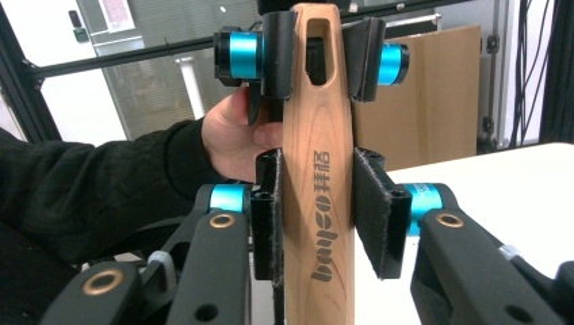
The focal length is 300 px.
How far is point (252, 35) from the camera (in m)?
0.117
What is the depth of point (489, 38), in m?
1.864
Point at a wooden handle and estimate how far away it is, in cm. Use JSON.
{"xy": [317, 132], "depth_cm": 8.8}
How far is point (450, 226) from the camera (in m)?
0.065
